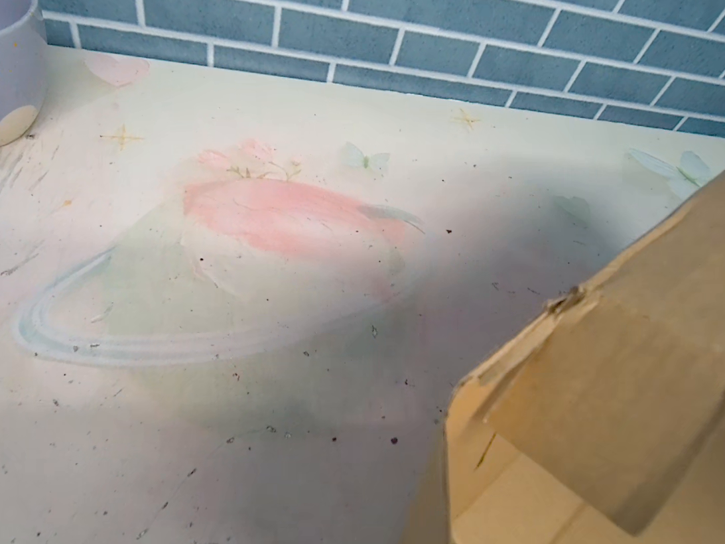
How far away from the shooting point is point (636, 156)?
1.751ft

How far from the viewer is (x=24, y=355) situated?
0.713ft

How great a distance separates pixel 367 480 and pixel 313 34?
16.12 inches

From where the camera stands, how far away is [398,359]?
27.8 centimetres

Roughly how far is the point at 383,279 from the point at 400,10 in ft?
0.96

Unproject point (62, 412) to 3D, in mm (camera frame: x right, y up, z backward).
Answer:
(-149, -65, -205)

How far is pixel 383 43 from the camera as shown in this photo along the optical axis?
1.605 feet

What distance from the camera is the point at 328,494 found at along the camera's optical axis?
0.22 m

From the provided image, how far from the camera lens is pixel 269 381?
0.24 m

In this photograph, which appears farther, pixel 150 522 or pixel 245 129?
pixel 245 129

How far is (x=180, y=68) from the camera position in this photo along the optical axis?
0.42m

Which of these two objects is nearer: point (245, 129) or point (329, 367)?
point (329, 367)

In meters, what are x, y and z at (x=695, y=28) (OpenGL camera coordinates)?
(0.365, 0.249, -0.550)

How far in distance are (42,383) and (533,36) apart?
1.778ft

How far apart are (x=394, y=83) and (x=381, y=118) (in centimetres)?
9.5

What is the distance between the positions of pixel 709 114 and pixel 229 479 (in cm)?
73.4

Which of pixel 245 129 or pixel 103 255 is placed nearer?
pixel 103 255

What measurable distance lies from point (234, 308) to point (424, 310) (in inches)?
4.99

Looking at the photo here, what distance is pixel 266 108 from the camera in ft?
1.35

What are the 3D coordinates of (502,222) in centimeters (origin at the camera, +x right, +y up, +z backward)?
(11.7, 3.7, -39.5)

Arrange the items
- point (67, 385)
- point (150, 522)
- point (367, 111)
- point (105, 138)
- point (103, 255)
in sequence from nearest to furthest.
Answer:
point (150, 522)
point (67, 385)
point (103, 255)
point (105, 138)
point (367, 111)

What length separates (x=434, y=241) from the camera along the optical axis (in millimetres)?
356

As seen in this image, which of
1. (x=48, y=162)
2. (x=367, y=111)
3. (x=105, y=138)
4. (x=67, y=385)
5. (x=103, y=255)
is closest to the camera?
(x=67, y=385)
